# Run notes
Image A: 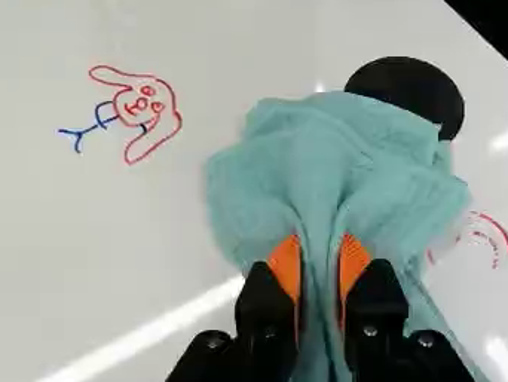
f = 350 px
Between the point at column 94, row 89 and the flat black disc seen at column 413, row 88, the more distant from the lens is the point at column 94, row 89.
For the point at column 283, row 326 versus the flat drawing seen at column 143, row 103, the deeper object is the flat drawing seen at column 143, row 103.
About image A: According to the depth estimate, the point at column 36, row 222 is 25.7 cm from the camera.
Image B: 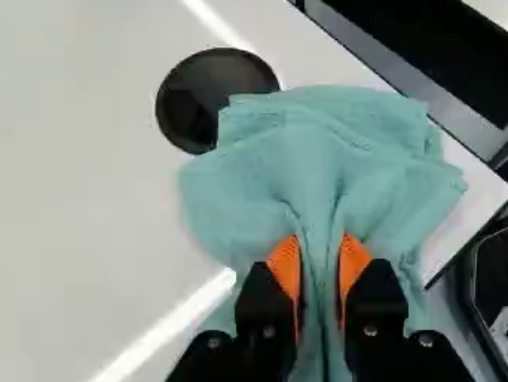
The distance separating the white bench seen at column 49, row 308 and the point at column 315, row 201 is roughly 17.1 cm.
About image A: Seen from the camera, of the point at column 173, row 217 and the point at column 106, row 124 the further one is the point at column 106, row 124.
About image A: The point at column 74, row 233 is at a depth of 24.8 cm.
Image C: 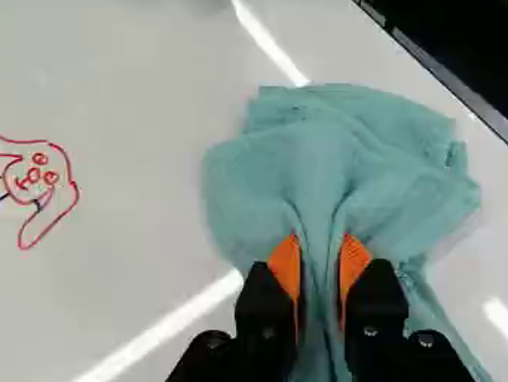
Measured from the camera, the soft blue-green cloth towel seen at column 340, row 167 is 18.9 cm away.
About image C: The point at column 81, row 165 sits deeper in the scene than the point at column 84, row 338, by 4.2 cm.
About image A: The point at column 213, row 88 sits 28.2 cm from the camera.
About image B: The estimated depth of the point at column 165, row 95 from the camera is 26.9 cm.
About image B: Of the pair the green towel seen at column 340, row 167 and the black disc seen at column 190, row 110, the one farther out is the black disc.
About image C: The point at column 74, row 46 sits 30.5 cm from the camera.
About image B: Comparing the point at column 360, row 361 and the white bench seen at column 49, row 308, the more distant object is the white bench seen at column 49, row 308.
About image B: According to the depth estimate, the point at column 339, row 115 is 22.5 cm from the camera.
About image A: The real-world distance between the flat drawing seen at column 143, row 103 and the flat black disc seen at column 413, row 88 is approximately 20.5 cm.
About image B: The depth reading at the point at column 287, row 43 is 26.7 cm.
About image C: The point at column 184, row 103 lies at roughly 26.8 cm from the camera.
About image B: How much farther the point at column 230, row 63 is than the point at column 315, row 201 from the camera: 7.9 cm.
